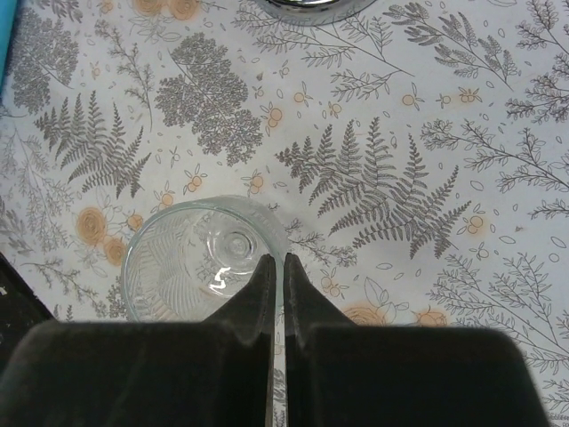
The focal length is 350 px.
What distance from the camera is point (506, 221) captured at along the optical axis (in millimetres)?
254

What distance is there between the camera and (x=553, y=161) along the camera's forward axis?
24.4cm

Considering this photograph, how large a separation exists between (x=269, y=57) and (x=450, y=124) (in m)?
0.159

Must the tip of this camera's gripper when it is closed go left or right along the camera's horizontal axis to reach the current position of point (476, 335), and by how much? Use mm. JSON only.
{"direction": "right", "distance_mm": 20}

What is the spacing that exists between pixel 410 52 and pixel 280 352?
0.844 ft

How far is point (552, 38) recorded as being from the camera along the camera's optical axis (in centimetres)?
24.2

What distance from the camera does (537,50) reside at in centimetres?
24.4

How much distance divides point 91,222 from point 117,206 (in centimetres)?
3.9

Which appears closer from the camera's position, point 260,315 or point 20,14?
point 260,315

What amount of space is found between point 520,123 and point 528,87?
2.5 centimetres

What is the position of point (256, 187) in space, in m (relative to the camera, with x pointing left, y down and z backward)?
(0.025, -0.027, -0.309)

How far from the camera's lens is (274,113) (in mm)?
302

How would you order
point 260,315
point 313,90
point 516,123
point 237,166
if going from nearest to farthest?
1. point 260,315
2. point 516,123
3. point 313,90
4. point 237,166

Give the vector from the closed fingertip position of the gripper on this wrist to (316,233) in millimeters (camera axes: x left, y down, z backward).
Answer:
(-28, -6, -146)

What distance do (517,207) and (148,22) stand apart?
363 mm

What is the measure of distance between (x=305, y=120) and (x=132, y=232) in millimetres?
204

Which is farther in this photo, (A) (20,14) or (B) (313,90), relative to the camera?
(A) (20,14)

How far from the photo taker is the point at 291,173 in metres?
0.299

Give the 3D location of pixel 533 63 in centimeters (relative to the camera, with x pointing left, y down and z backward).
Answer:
(-17.7, -10.9, -24.5)

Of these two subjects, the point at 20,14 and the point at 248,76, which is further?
the point at 20,14

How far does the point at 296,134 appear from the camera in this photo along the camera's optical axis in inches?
11.69

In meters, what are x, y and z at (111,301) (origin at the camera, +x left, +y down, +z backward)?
(0.180, 0.087, -0.360)

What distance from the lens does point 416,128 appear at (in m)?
0.269

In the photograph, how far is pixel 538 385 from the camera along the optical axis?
0.251 meters

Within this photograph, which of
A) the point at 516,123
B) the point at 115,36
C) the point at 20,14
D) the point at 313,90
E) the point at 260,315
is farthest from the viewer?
the point at 20,14

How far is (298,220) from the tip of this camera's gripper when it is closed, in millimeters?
151

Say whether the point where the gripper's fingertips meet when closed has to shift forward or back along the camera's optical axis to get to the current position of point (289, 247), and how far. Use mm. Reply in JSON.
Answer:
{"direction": "forward", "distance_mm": 153}
